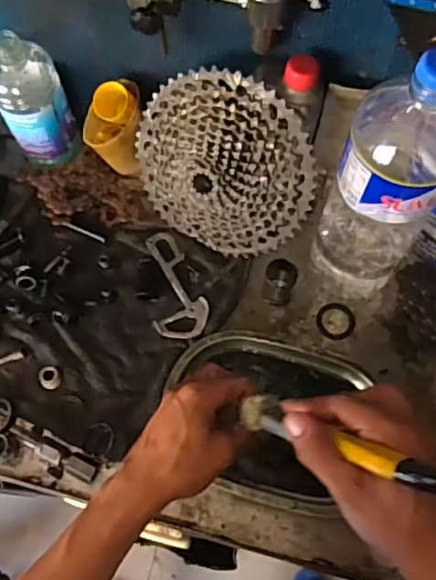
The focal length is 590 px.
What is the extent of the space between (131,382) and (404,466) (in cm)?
30.7

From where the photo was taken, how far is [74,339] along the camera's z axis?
0.62 meters

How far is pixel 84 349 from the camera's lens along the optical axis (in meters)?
0.62

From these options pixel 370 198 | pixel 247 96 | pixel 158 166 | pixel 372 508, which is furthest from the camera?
pixel 158 166

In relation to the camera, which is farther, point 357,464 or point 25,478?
point 25,478

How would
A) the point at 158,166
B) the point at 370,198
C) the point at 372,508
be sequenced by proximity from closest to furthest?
the point at 372,508 < the point at 370,198 < the point at 158,166

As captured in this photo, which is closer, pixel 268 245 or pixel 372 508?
pixel 372 508

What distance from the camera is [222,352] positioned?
1.979ft

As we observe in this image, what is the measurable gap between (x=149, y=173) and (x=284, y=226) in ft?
0.52

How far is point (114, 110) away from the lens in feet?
2.04

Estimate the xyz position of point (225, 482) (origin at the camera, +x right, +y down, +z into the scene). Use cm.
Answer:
(0.7, 17.8, 55.0)

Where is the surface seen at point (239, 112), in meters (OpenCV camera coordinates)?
(0.021, -0.169, 0.556)

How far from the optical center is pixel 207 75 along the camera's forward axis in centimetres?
56.1

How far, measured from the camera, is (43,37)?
24.22 inches

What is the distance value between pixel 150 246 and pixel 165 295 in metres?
0.06

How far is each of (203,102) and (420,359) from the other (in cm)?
34.3

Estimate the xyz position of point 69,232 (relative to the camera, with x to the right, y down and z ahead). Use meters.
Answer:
(-0.168, -0.066, 0.663)

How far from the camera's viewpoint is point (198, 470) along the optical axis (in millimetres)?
452

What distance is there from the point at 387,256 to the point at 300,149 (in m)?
0.16

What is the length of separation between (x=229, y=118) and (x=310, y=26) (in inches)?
4.25

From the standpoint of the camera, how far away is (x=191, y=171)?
0.57 m

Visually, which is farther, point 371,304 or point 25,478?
point 371,304

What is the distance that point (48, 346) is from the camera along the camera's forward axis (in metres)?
0.61
